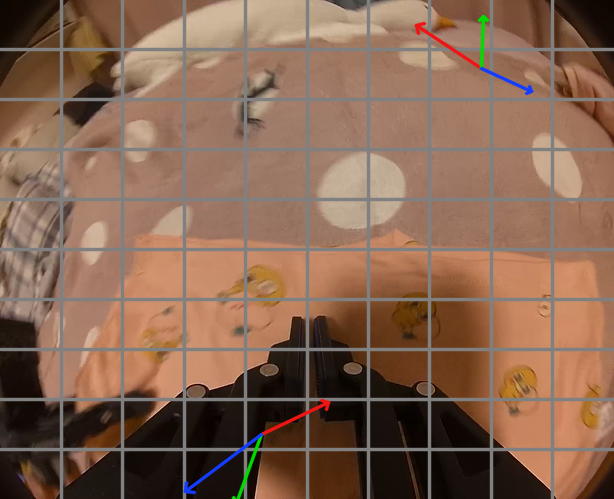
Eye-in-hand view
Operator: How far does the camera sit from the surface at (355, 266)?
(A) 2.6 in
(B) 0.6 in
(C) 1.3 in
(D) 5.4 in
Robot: D
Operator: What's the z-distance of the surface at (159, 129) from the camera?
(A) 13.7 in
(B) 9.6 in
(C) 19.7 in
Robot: B
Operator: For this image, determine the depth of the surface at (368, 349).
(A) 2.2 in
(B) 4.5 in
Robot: B
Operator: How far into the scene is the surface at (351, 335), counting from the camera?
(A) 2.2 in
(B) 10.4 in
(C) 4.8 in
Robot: C
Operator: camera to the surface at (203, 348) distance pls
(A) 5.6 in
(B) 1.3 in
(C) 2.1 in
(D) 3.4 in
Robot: A
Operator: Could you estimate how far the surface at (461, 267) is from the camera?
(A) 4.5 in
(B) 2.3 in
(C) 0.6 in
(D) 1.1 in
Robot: A
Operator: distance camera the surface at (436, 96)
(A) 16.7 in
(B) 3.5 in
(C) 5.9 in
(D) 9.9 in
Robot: C
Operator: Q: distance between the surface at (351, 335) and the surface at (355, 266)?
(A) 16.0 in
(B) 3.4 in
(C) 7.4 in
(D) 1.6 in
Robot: D
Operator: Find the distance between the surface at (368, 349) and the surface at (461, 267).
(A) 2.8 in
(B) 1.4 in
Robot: A
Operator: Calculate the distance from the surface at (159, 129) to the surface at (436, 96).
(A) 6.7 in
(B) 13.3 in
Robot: B
